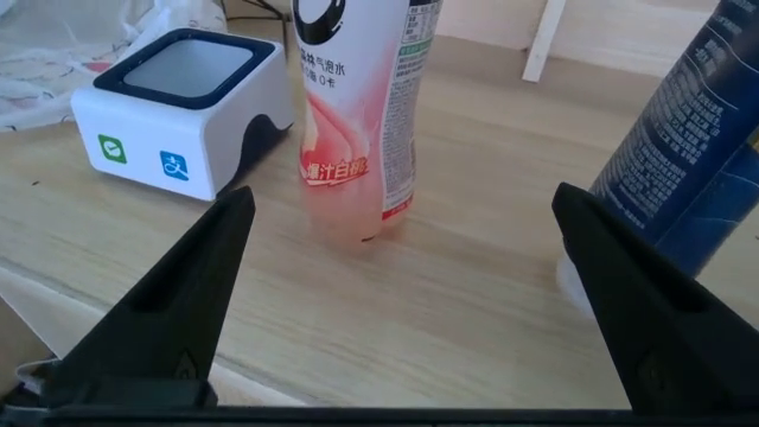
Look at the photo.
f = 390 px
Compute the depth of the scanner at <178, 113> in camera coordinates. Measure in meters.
Around 0.218 meters.
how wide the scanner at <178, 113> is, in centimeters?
Around 14.0 centimeters.
